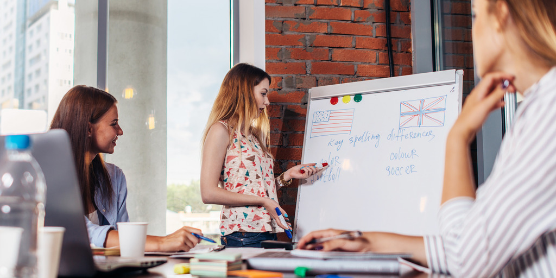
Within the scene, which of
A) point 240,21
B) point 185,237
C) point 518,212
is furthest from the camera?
point 240,21

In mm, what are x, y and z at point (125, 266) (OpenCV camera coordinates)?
(-287, 240, 773)

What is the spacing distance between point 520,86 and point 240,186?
4.78ft

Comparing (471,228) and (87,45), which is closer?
(471,228)

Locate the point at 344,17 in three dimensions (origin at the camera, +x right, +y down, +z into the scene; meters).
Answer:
(0.42, -0.77, 2.61)

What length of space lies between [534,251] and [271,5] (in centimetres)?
217

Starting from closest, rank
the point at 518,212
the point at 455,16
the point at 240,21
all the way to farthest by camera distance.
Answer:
the point at 518,212
the point at 455,16
the point at 240,21

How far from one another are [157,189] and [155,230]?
0.26m

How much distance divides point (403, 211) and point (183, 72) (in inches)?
65.0

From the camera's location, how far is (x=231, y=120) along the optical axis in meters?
2.09

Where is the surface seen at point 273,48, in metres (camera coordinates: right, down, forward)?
(-0.02, -0.56, 2.52)

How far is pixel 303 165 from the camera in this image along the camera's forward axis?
213 centimetres

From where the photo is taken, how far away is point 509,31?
2.36 ft

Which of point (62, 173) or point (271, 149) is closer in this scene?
point (62, 173)

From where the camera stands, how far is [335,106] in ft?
7.18

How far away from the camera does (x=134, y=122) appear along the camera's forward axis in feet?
8.50

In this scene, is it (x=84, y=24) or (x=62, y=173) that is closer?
(x=62, y=173)

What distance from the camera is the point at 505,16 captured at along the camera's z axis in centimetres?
72

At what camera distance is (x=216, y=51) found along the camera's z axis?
2764 mm

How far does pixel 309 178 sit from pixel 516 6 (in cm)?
152

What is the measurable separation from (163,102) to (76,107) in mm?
1175

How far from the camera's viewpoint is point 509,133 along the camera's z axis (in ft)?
2.30

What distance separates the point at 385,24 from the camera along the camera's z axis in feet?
8.68
